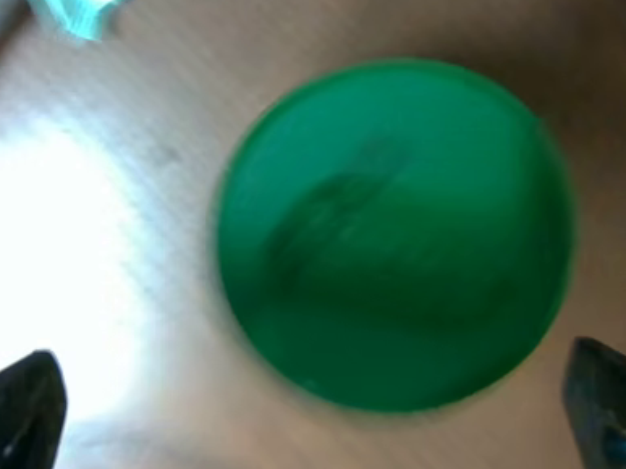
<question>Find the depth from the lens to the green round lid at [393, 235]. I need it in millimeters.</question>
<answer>104 millimetres</answer>
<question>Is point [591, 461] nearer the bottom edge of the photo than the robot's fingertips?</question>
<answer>yes</answer>
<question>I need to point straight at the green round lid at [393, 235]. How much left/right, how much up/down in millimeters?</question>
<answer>right by 18 millimetres and up by 21 millimetres</answer>
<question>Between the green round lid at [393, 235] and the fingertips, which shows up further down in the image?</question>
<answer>the fingertips</answer>
